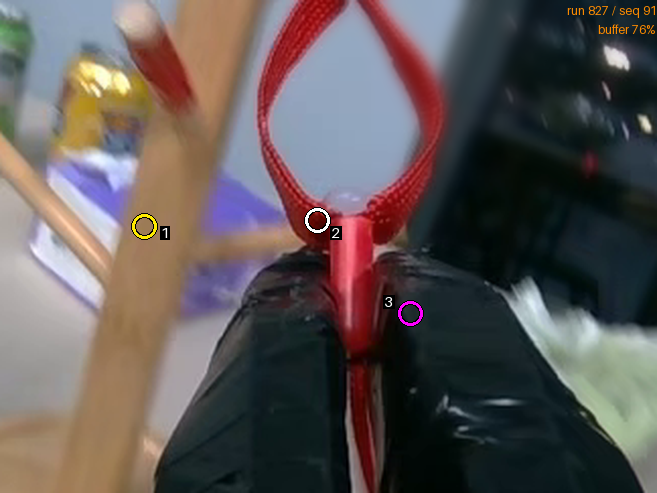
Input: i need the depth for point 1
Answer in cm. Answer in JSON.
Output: {"estimate_cm": 22.9}
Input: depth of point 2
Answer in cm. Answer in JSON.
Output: {"estimate_cm": 9.9}
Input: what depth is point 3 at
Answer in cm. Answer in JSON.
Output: {"estimate_cm": 7.7}
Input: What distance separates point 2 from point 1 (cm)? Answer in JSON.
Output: {"estimate_cm": 14.1}
